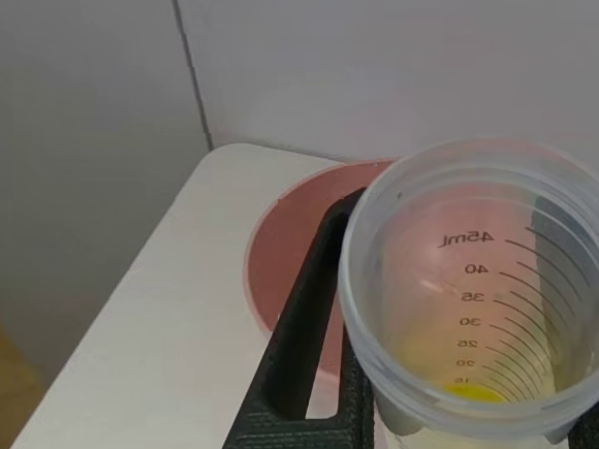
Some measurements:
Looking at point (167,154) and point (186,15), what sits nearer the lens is point (186,15).
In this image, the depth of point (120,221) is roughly 66.9 cm.
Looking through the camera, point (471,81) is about 40.5 cm away.
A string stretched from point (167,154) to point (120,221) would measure 13.3 cm.
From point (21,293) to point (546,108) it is 70.1 cm.
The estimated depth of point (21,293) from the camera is 87.5 cm.
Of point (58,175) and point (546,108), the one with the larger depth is point (58,175).
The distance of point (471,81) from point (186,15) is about 18.9 cm.
